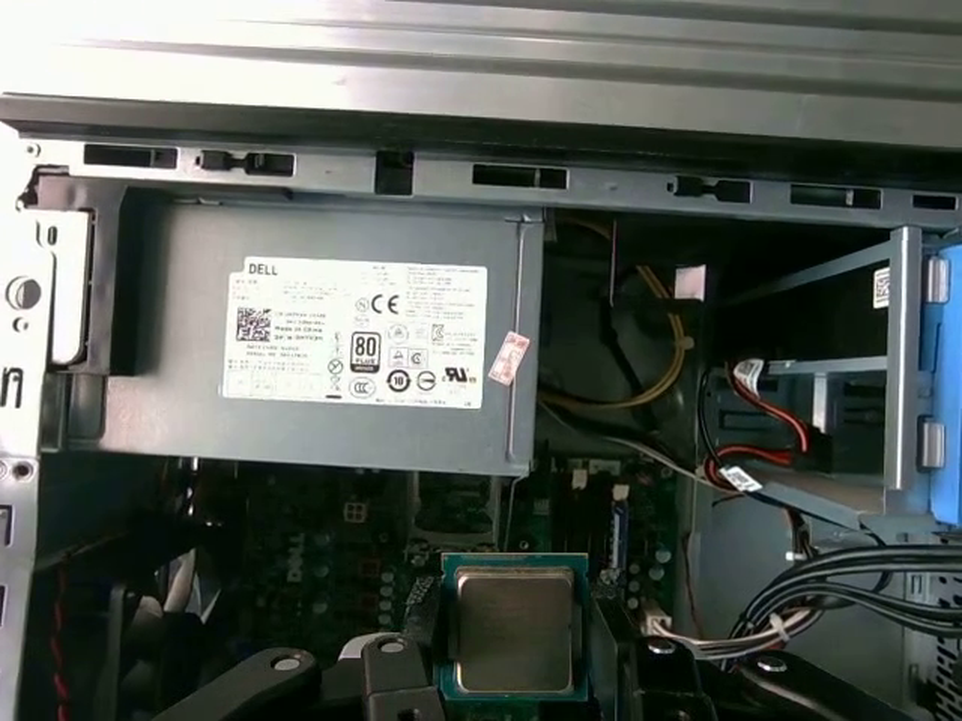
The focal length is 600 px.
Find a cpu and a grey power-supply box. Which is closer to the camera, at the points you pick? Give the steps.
Cpu: pixel (516, 627), depth ≈ 15.0 cm
Grey power-supply box: pixel (332, 353), depth ≈ 17.8 cm
Compare the depths: 15.0 < 17.8
Answer: cpu
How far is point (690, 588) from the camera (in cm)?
32.3
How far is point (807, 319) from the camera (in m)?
0.232
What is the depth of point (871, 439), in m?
0.321
